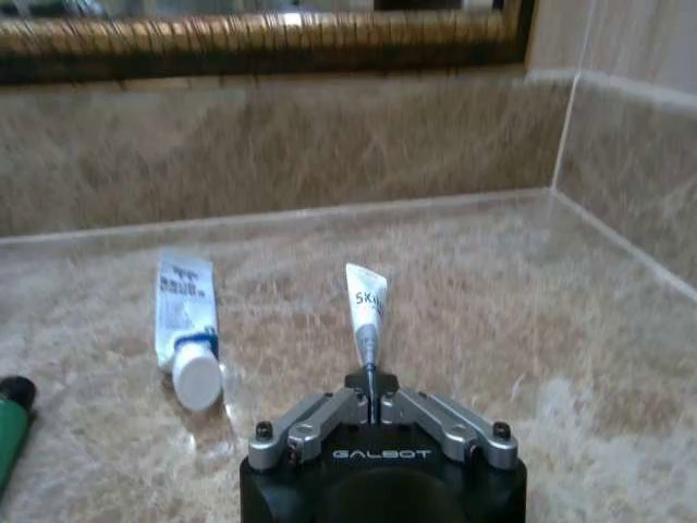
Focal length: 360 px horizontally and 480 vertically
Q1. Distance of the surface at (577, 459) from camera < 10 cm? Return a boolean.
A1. False

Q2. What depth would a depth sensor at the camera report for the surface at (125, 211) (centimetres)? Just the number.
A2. 43.7

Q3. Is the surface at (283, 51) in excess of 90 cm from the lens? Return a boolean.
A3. False

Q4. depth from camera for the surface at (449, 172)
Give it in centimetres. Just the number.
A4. 48.3

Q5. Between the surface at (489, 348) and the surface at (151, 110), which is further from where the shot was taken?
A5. surface at (151, 110)

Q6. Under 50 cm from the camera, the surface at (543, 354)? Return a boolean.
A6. True

